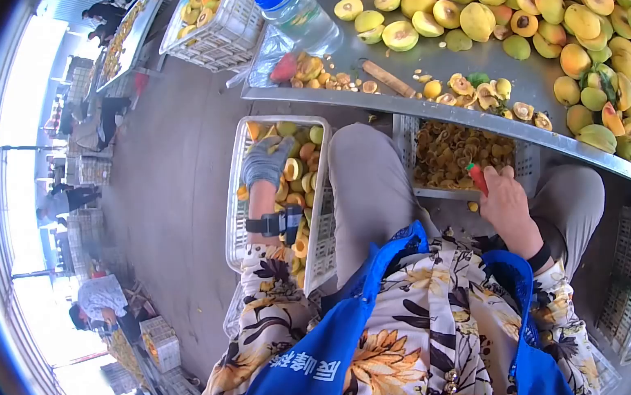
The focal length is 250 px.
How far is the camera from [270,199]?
1.326 feet

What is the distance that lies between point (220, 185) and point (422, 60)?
114.6 centimetres

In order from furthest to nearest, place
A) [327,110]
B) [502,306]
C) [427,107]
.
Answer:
[327,110], [427,107], [502,306]

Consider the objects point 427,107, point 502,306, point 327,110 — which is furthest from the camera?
point 327,110

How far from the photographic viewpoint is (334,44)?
477 millimetres

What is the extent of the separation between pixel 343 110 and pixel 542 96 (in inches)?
28.18

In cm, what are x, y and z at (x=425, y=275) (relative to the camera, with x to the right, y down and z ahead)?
(13.4, 9.9, 28.0)

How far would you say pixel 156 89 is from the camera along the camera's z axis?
1.73m

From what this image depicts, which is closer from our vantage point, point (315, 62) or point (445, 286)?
point (445, 286)

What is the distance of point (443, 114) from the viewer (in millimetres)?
328

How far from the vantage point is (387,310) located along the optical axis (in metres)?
0.23

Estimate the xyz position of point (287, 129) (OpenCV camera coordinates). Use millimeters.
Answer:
(-85, -193, 700)

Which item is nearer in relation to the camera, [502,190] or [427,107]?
[502,190]

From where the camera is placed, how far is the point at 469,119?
0.31 meters

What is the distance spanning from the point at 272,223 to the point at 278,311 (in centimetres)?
14.3

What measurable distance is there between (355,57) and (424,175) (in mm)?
423

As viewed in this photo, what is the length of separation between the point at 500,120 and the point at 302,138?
53.6cm

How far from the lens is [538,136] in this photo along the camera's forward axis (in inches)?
9.83

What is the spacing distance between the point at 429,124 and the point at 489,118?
17.45 inches

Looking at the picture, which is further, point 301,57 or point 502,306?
point 301,57

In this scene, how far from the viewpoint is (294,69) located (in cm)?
48.3

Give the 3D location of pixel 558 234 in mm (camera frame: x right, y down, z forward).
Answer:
(366, 65, 245)

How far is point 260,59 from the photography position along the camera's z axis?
0.50 meters
